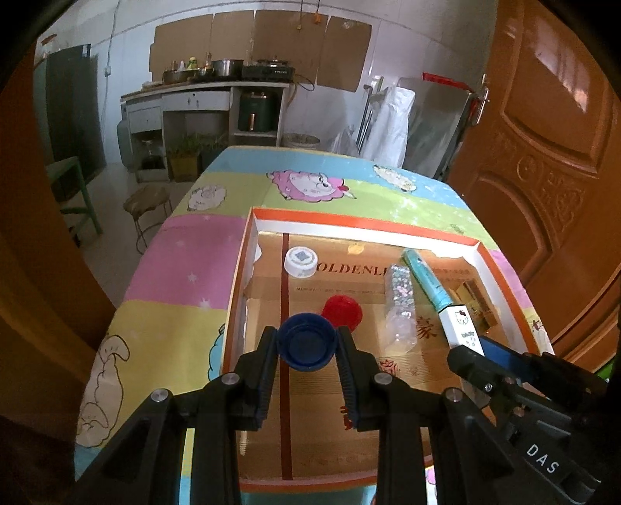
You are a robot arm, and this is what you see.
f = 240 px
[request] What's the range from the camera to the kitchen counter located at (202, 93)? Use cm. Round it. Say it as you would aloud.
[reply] one hundred four centimetres
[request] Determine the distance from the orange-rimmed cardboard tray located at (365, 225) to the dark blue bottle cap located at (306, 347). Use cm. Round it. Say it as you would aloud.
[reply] seventeen centimetres
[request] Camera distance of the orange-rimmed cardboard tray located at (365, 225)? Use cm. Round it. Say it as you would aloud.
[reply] twenty-five centimetres
